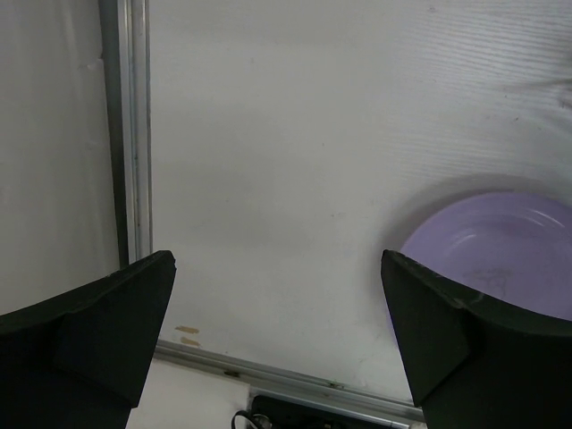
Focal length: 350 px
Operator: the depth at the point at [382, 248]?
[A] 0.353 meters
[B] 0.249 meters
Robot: A
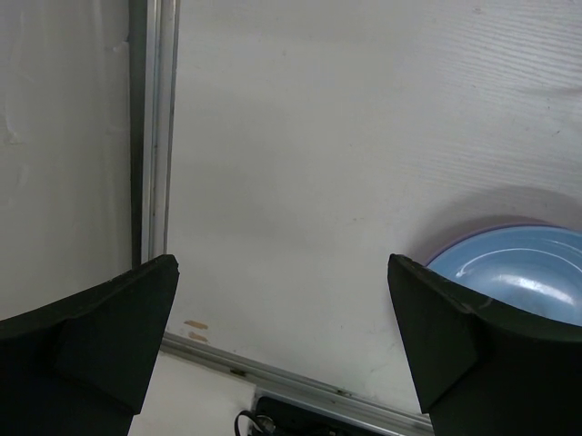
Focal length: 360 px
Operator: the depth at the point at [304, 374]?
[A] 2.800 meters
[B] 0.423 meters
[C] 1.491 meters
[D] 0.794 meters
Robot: B
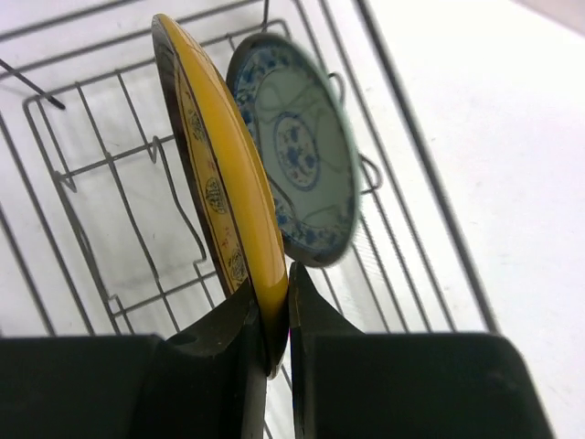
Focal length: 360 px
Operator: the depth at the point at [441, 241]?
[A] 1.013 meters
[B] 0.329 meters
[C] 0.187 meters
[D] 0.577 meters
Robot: B
